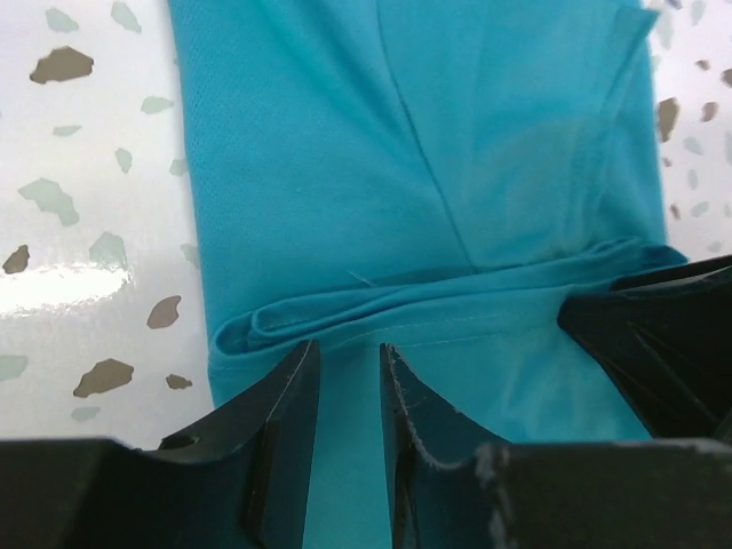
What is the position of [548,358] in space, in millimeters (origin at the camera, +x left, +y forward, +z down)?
(-78, 199, 36)

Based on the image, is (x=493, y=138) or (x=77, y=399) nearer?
(x=77, y=399)

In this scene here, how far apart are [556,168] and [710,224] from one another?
11.4 centimetres

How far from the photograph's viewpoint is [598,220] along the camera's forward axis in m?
0.209

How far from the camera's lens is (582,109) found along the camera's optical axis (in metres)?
0.203

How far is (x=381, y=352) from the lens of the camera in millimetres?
140

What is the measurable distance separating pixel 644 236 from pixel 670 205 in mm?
37

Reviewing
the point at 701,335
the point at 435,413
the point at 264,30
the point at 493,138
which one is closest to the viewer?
the point at 435,413

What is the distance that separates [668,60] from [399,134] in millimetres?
169

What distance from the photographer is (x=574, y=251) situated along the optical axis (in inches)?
7.98

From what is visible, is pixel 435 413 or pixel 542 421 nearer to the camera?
pixel 435 413

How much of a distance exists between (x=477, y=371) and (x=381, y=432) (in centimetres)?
4.7

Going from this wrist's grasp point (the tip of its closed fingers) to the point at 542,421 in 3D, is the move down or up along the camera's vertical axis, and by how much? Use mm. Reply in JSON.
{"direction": "down", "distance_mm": 39}

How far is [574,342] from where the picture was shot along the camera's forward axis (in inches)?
7.93

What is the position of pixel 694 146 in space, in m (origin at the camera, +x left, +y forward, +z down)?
(-0.175, 0.239, -0.071)

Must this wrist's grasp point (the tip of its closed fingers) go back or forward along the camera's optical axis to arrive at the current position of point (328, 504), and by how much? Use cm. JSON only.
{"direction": "forward", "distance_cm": 2.3}

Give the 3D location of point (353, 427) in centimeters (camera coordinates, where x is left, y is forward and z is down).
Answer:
(0.8, 17.2, 5.7)

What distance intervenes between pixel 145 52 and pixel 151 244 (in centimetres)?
6.9

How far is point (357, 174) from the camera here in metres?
0.169

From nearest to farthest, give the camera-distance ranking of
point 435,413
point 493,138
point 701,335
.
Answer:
point 435,413
point 701,335
point 493,138

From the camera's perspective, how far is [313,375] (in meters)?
0.130

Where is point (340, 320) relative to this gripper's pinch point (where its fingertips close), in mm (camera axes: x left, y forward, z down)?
(4, 18, -9)

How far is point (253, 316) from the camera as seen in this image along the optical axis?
157 mm

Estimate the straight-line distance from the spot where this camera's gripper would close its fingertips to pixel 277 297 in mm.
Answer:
35

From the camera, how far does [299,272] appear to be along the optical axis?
16.4 cm

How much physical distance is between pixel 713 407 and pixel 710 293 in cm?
3.6
